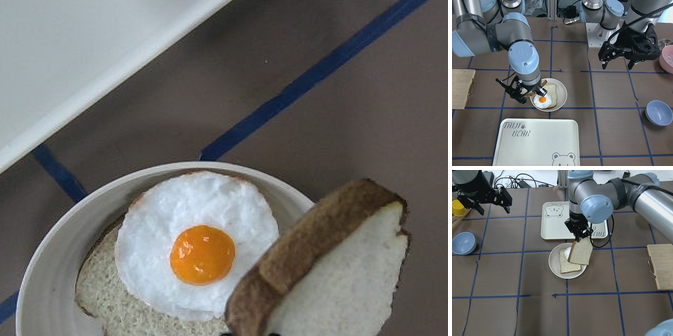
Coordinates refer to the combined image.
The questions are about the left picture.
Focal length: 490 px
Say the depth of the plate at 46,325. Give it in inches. 10.8 in from the camera.
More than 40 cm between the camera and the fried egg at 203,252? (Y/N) N
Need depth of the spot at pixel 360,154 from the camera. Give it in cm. Depth: 29.3 cm.
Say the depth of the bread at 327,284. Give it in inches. It's about 6.4 in away.
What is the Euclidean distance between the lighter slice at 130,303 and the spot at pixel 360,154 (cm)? Around 16.2 cm.
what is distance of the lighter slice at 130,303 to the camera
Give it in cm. Close to 27.5 cm.
